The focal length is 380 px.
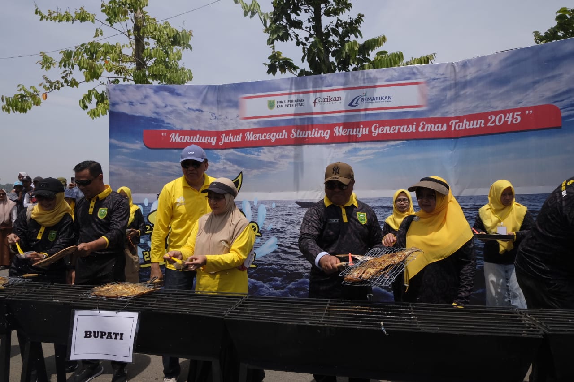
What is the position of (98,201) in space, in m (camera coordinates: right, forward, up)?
(-1.66, 3.37, -0.09)

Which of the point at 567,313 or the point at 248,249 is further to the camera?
the point at 248,249

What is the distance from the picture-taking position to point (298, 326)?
1773 millimetres

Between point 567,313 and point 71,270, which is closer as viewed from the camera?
point 567,313

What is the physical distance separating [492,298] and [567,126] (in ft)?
6.39

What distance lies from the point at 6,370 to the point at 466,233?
3.00 meters

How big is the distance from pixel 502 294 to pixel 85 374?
421 centimetres

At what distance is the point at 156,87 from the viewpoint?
5.17 meters

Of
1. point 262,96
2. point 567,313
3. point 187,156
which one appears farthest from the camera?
point 262,96

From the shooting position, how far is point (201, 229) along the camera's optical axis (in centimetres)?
288

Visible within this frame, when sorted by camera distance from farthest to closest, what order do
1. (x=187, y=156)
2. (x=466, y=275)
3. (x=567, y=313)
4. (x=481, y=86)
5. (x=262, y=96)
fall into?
(x=262, y=96) → (x=481, y=86) → (x=187, y=156) → (x=466, y=275) → (x=567, y=313)

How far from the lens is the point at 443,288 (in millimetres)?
2449

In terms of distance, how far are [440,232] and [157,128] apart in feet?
13.2

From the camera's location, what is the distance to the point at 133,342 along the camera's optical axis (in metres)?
1.95

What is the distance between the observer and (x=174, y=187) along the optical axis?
10.9 feet

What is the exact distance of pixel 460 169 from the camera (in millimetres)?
4336

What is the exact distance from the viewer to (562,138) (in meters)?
3.90

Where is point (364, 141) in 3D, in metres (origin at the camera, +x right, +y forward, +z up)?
(0.94, 4.63, 0.60)

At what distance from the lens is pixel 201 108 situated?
5121mm

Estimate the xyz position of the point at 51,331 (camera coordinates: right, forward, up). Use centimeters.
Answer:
(-136, 221, -81)

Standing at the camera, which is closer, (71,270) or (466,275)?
(466,275)

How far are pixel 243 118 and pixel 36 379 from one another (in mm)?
3495

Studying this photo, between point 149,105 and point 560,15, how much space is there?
6370mm
